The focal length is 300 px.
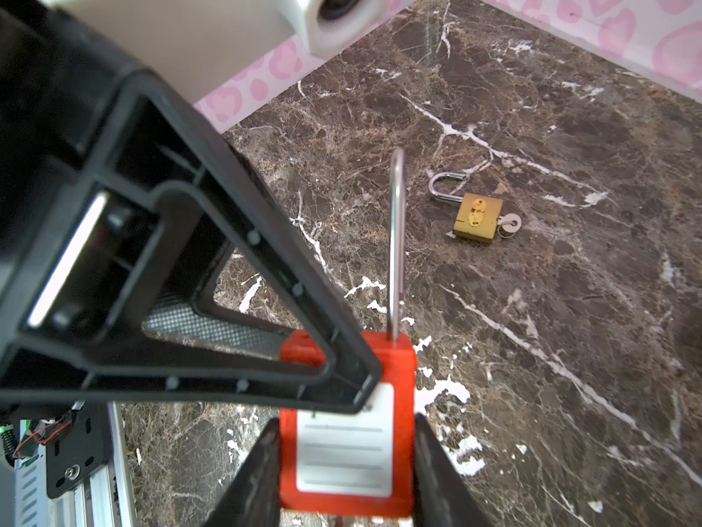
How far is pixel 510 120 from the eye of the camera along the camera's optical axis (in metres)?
0.368

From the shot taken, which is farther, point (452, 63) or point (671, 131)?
point (452, 63)

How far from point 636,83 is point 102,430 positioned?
27.73 inches

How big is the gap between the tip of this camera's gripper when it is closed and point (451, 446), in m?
0.200

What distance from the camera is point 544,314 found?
0.274 metres

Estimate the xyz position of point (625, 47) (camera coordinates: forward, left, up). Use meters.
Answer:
(0.378, -0.341, 0.252)

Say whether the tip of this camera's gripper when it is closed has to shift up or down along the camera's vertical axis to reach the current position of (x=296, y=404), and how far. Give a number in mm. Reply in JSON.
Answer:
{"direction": "up", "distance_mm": 18}

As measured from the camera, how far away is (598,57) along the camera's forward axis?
37.7 centimetres

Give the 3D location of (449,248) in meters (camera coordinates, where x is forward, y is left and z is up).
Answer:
(0.320, -0.105, 0.014)

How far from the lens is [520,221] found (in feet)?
0.999

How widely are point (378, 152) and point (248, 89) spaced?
0.988 feet

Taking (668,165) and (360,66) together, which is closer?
(668,165)

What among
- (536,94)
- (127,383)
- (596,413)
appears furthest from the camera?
(536,94)

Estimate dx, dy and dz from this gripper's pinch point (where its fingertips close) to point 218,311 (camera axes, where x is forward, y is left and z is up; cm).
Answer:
(1.4, 4.5, 3.4)

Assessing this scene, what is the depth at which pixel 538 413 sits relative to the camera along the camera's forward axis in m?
0.245

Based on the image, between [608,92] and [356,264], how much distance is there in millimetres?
350

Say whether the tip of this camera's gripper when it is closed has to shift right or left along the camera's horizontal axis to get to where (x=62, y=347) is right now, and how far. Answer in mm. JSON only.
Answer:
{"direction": "left", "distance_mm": 53}

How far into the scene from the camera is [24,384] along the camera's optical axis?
56mm

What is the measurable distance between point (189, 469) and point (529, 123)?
51.6cm

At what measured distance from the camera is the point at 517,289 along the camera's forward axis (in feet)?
0.944

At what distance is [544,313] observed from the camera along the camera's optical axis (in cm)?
27.4

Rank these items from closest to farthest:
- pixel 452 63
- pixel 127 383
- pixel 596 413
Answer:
1. pixel 127 383
2. pixel 596 413
3. pixel 452 63

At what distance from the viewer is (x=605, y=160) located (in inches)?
12.63

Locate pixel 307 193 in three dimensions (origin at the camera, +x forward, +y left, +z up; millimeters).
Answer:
(393, 59, 87)

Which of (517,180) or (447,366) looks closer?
(447,366)

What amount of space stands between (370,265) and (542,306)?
168mm

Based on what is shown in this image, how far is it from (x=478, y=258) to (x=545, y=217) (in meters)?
0.080
